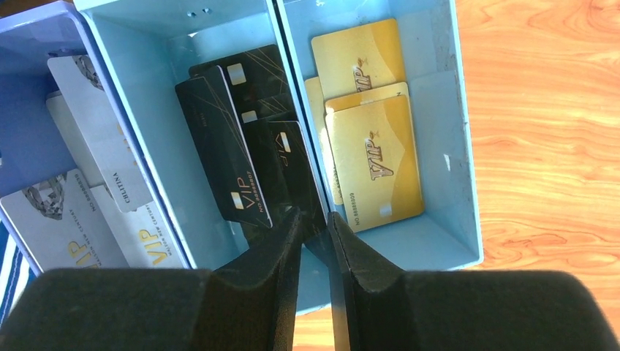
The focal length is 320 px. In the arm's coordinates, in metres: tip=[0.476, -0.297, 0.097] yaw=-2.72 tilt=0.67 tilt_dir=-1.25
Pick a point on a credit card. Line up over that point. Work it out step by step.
Credit card: at (368, 128)
Going straight down, the gripper lands at: (310, 199)
Offset right in the picture ~ 0.039 m
Offset up in the picture ~ 0.040 m
Picture right, in the arm's axes = (cos(yaw), sin(yaw)) = (cos(-2.72), sin(-2.72)) = (-0.912, -0.409)
Picture up, in the arm's axes = (-sin(yaw), cos(yaw)) = (0.409, -0.912)
Move = offset right * picture right + offset up * picture up = 0.039 * (-0.912, -0.409) + 0.040 * (0.409, -0.912) = (-0.019, -0.052) m
New position = tip + move = (0.476, -0.297) + (-0.019, -0.052) = (0.457, -0.349) m
Length of the move = sqrt((-0.019)**2 + (-0.052)**2) = 0.055 m
Already lined up (within 0.02 m)? 0.055 >= 0.02, so no
